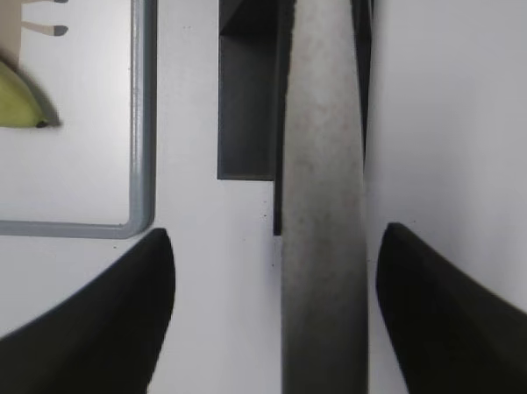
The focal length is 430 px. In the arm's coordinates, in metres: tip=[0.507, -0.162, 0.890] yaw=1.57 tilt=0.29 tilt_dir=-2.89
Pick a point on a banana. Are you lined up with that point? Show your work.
Banana: at (20, 109)
Where the gripper would land: (278, 261)
Error right in the image ≈ -0.124 m
Error up in the image ≈ 0.042 m
Image right, in the arm's axes = (cos(yaw), sin(yaw)) = (cos(1.57), sin(1.57)) = (0.001, 1.000)
Image up, in the arm's axes = (-sin(yaw), cos(yaw)) = (-1.000, 0.001)
Move = error right × image right + error up × image up = -0.124 × (0.001, 1.000) + 0.042 × (-1.000, 0.001) = (-0.042, -0.124) m
Target = tip + move = (0.507, -0.162) + (-0.042, -0.124) = (0.465, -0.286) m
Distance to move = √((-0.042)² + (-0.124)²) = 0.131 m
Lined up (within 0.02 m)? 0.131 ≥ 0.02, so no
